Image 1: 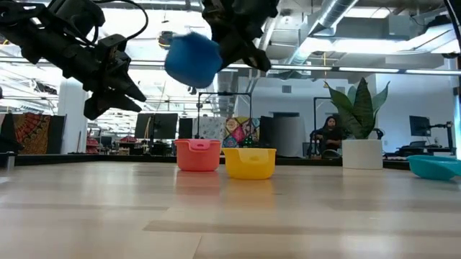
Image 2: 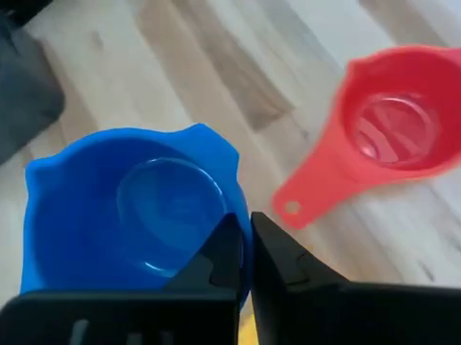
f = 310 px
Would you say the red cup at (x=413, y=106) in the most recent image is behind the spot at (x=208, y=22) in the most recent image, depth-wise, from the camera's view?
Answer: No.
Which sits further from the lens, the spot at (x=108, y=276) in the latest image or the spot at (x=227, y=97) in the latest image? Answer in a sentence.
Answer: Between the spot at (x=227, y=97) in the latest image and the spot at (x=108, y=276) in the latest image, the more distant from the lens is the spot at (x=227, y=97) in the latest image.
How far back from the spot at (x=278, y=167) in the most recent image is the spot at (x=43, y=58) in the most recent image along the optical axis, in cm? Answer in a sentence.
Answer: The front-to-back separation from the spot at (x=278, y=167) in the most recent image back to the spot at (x=43, y=58) in the most recent image is 7.0 cm.
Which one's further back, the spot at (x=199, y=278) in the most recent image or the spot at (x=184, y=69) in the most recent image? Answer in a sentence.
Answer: Of the two, the spot at (x=199, y=278) in the most recent image and the spot at (x=184, y=69) in the most recent image, the farther is the spot at (x=184, y=69) in the most recent image.
